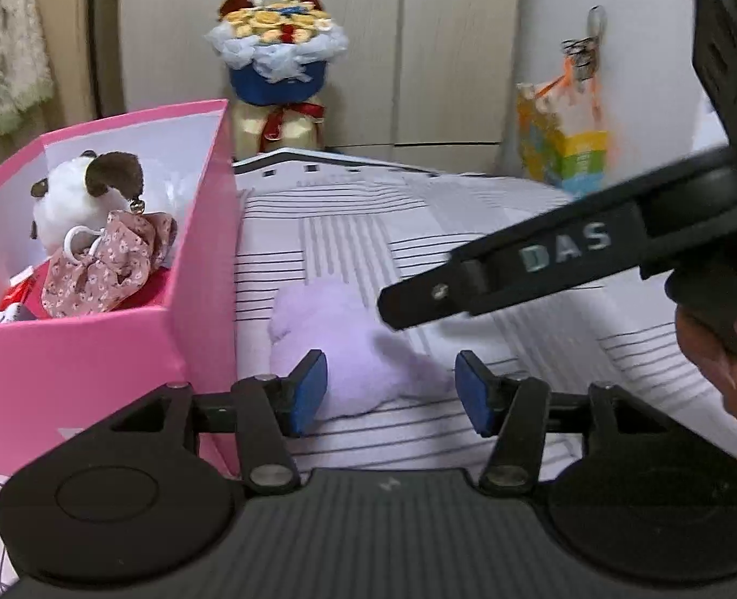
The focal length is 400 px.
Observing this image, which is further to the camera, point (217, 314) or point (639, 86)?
point (639, 86)

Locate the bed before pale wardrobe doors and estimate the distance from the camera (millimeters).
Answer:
(459, 40), 894 millimeters

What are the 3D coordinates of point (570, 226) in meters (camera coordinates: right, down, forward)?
(0.047, -0.017, 0.084)

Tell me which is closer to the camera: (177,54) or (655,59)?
(655,59)

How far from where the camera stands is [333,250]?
332 mm

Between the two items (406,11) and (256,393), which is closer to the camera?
(256,393)

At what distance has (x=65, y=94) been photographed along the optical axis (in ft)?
2.579

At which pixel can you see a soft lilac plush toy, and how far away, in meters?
(353, 350), 0.200 meters

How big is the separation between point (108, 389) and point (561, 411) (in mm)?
138

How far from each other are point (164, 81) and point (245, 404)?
1000 mm

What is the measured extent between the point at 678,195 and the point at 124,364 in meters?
0.154

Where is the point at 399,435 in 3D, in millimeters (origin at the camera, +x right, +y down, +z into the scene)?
(16, 72, 204)

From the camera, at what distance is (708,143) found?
467 millimetres

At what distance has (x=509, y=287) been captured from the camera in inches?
3.93

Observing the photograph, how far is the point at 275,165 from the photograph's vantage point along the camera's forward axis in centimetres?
49.0

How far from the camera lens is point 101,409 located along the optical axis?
0.381 feet

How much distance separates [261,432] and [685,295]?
0.381 ft

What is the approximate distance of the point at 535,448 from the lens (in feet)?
0.230

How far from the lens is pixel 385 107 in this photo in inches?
38.50

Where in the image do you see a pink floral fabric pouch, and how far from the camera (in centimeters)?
[108, 264], 20.0 centimeters
